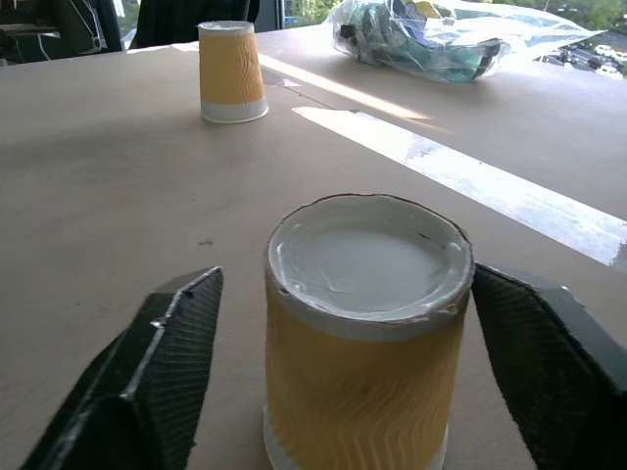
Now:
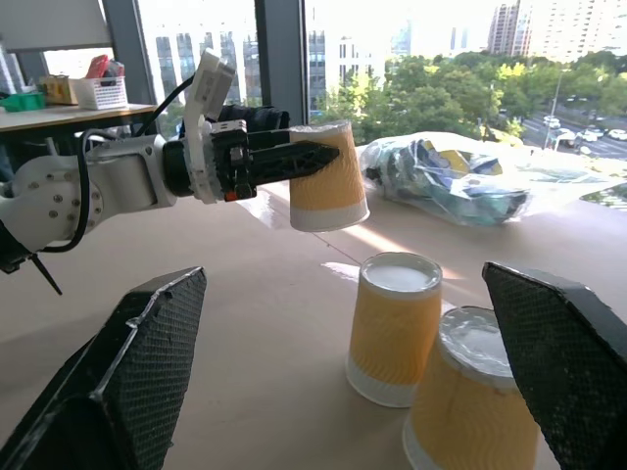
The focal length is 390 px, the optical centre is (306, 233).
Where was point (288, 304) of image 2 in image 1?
[260, 136]
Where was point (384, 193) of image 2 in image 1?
[359, 55]
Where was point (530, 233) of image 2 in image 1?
[501, 88]
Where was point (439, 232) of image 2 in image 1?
[412, 87]
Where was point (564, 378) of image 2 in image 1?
on the gripper
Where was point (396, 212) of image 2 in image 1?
[370, 72]
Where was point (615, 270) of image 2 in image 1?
[577, 113]
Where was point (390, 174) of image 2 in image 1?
[365, 31]
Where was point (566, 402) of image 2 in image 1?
on the gripper
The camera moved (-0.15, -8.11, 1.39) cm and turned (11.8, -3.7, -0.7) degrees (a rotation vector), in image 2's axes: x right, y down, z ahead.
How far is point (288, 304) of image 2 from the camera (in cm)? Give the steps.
In image 1: (260, 136)
Lens distortion: small
With the camera's turn undone = (260, 136) rotated by (-11.8, 3.7, 0.7) degrees = (287, 218)
Shift in y = 218 - 304 = -86 px
Pixels from centre = 218 - 233 = -15 px
Depth = (focal length × move down - pixels from centre × move ahead) / shift = (390 × (-8.11) - (-15) × 1.39) / (-86) = (-3162.9 - (-20.85)) / (-86) = -3142.05 / (-86) = 36.5 cm
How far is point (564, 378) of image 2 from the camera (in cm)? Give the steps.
In image 1: it moves with the camera, so can't triangulate
Depth ≈ 6.9 cm
